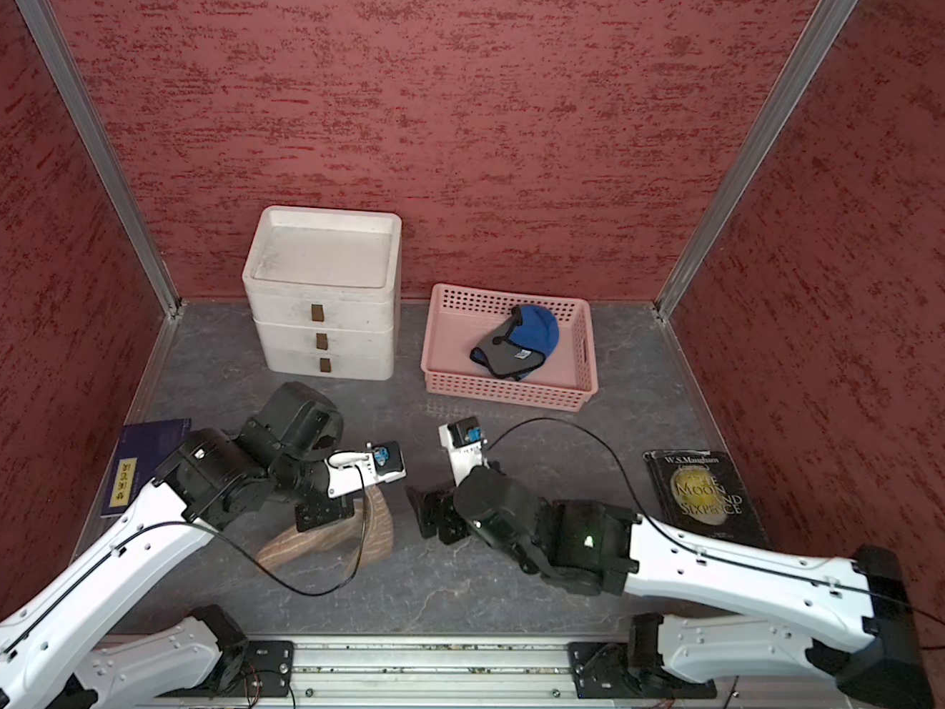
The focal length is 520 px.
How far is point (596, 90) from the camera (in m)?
0.88
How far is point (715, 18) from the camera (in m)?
0.80
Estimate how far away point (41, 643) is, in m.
0.39
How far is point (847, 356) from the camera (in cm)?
77.3
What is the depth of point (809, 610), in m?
0.42
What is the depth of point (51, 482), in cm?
84.5
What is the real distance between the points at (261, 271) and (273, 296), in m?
0.06
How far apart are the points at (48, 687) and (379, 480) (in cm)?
33.3
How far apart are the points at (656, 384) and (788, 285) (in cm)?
30.3
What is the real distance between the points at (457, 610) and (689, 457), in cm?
51.8
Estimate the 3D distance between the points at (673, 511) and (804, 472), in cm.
21.2
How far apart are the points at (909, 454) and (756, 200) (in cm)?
50.9
